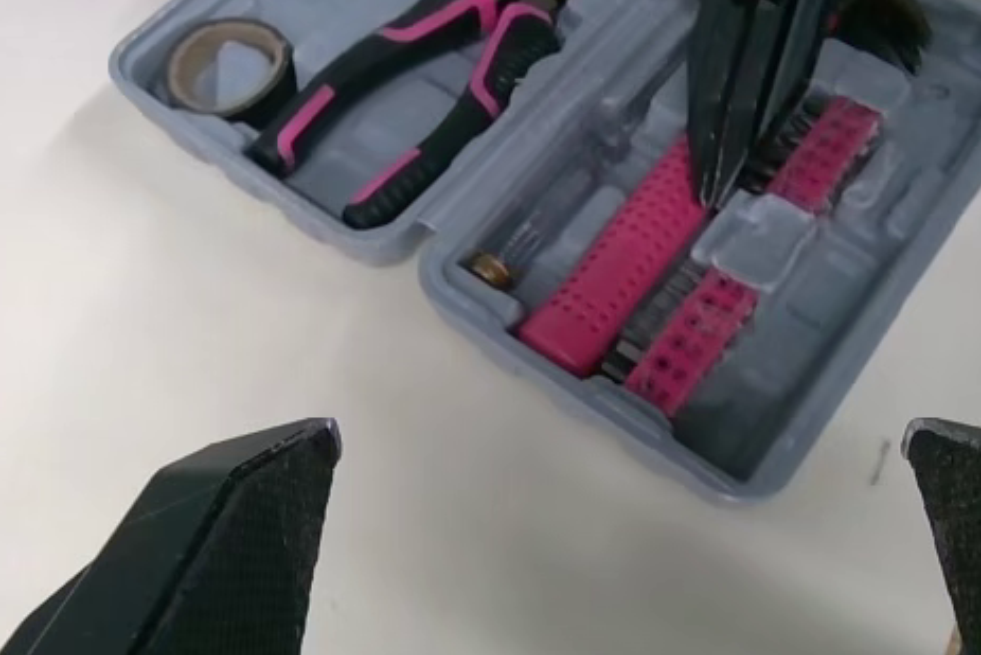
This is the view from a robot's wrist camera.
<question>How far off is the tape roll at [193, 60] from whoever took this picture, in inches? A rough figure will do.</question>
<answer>Estimated at 11 inches.</answer>
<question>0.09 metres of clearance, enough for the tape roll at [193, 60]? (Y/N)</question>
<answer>Y</answer>
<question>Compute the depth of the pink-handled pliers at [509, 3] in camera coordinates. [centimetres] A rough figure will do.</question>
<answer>About 28 centimetres.</answer>
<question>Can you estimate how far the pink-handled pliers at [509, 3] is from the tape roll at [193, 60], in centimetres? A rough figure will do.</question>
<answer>Best guess: 11 centimetres.</answer>
